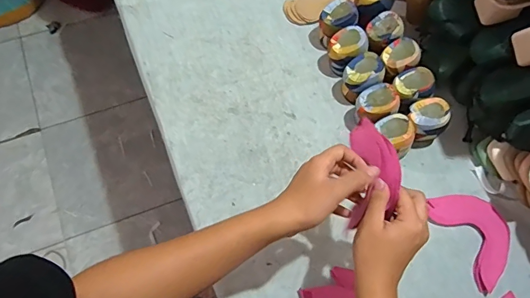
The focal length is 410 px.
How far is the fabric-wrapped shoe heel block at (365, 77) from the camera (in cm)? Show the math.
Edges: (341, 91), (381, 59)
Actual size ≈ 8.0 cm
Apparent size = √((381 − 341)² + (91 − 59)²) = 51 px
Distance from the camera = focal length × actual size ÷ apparent size = 410 × 8.0 ÷ 51 = 64.3 cm
